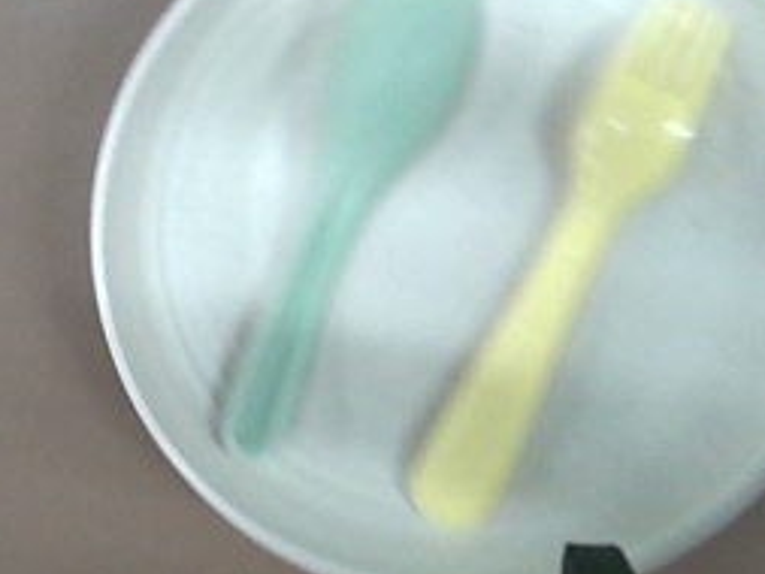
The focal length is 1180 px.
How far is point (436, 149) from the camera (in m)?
0.328
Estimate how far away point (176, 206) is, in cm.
33.3
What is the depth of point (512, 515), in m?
0.342
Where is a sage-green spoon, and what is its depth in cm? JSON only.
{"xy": [412, 19], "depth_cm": 31.5}
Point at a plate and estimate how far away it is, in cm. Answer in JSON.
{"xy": [699, 367], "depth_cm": 33.0}
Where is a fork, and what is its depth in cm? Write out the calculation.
Pixel: (639, 116)
Edges: (436, 523), (695, 5)
Size in pixels = sqrt((695 - 436)^2 + (523 - 5)^2) = 579 px
Actual size: about 16.4 cm
Depth = focal length * actual size / size in pixels = 1180 * 16.4 / 579 = 33.4 cm
